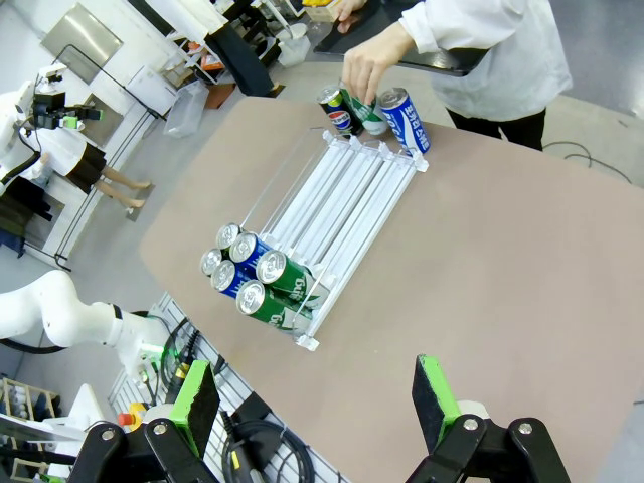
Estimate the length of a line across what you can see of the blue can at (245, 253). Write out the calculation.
Actual size ≈ 5.1 cm
Endpoints: (238, 264), (258, 237)
Size in pixels = √((258 - 238)² + (264 - 237)²) = 34 px
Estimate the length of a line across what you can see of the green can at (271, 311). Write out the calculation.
Actual size ≈ 4.3 cm
Endpoints: (266, 322), (279, 296)
Size in pixels = √((279 - 266)² + (322 - 296)²) = 29 px
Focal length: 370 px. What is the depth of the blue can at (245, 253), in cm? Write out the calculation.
Depth = focal length × actual size / size in pixels = 370 × 5.1 / 34 = 55.5 cm
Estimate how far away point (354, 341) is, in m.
0.555
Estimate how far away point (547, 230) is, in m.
0.467
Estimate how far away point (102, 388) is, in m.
2.350
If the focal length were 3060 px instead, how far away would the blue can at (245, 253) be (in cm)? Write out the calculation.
Depth = focal length × actual size / size in pixels = 3060 × 5.1 / 34 = 459.0 cm
